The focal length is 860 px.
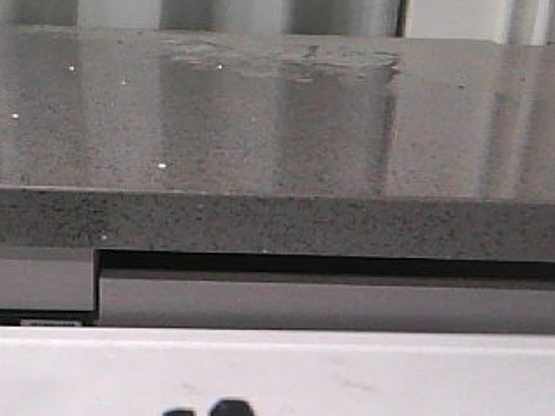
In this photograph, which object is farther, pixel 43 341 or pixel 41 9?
pixel 41 9

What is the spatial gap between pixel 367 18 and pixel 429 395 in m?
0.714

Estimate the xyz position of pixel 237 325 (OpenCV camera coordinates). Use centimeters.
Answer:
(-2.6, 7.9, 57.8)

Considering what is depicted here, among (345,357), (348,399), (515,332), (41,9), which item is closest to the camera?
(348,399)

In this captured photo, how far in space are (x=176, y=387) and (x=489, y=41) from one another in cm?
79.1

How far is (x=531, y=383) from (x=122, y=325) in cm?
26.0

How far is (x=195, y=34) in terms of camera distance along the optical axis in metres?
1.082

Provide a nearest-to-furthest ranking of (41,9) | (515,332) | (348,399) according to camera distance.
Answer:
(348,399)
(515,332)
(41,9)

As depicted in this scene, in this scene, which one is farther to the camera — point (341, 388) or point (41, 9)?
point (41, 9)

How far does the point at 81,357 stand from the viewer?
20.50 inches

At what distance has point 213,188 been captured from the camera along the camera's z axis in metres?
0.534

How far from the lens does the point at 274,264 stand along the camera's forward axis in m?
0.570

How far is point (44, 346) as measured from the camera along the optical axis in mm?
528

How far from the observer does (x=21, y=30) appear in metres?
1.027

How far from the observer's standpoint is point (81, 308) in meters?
0.562

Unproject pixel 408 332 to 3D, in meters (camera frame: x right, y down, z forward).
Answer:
(0.087, 0.084, 0.588)

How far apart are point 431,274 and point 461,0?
0.644m

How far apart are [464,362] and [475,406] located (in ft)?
0.165

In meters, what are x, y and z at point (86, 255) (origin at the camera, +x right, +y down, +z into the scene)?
(-0.122, 0.030, 0.544)

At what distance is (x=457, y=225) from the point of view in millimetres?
550

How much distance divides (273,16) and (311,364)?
0.679 m

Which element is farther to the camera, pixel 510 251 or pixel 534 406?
pixel 510 251

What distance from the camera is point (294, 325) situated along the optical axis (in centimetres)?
58.3
